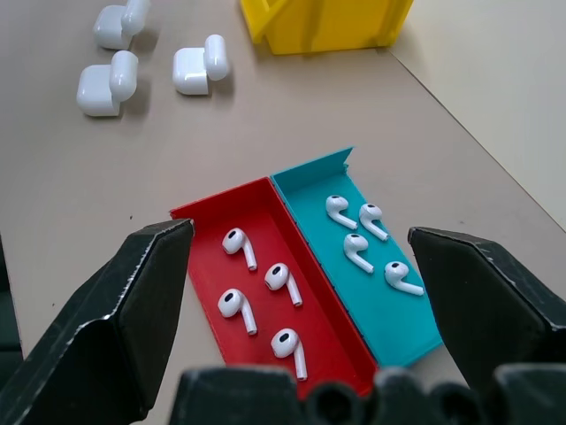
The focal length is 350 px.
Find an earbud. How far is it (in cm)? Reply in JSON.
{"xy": [286, 343], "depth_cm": 20.1}
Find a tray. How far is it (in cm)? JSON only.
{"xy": [337, 353], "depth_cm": 20.9}
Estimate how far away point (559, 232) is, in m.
0.275
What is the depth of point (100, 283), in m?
0.062
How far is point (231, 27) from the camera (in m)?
0.376
